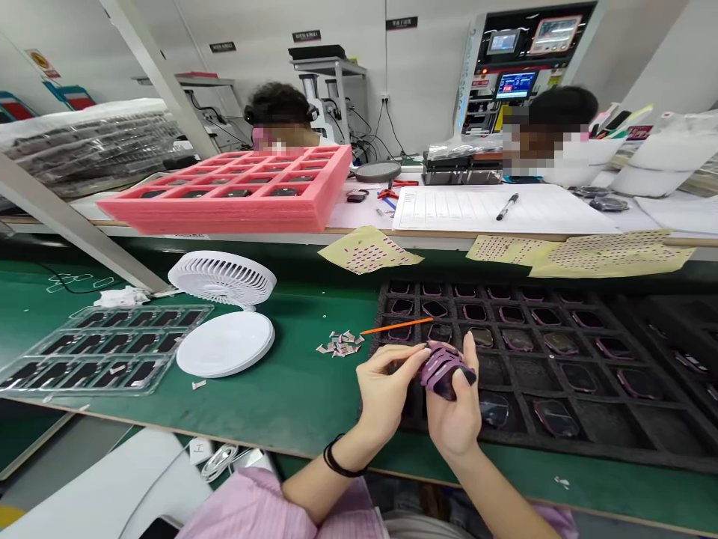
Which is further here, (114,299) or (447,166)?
(114,299)

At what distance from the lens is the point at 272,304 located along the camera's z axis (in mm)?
573

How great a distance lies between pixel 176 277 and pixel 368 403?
1.270 ft

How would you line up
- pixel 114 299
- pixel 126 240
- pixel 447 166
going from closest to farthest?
pixel 447 166 < pixel 114 299 < pixel 126 240

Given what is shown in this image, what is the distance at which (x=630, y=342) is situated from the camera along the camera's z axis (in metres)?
0.372

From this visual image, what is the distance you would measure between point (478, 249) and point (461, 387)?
253 mm

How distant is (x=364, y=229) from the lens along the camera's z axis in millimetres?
375

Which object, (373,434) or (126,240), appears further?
(126,240)

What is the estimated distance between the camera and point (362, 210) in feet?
1.418

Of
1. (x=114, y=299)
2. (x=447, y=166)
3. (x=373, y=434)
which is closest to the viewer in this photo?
(x=373, y=434)

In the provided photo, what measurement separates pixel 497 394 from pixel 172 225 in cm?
58.3

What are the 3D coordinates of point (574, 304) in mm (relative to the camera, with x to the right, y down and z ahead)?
(430, 94, 454)

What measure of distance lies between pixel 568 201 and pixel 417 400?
47.3cm

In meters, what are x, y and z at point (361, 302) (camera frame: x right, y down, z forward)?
(0.006, 0.103, 0.563)

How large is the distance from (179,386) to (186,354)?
68mm

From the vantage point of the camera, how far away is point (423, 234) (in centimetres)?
35.6

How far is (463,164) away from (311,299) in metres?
0.509

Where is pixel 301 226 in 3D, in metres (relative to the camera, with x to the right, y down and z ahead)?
(-0.087, -0.086, 0.365)

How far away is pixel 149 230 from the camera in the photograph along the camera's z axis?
0.398m

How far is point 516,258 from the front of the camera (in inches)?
14.39

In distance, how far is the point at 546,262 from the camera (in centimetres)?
36.1

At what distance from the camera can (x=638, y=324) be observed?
1.312 ft

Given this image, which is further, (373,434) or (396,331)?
(396,331)
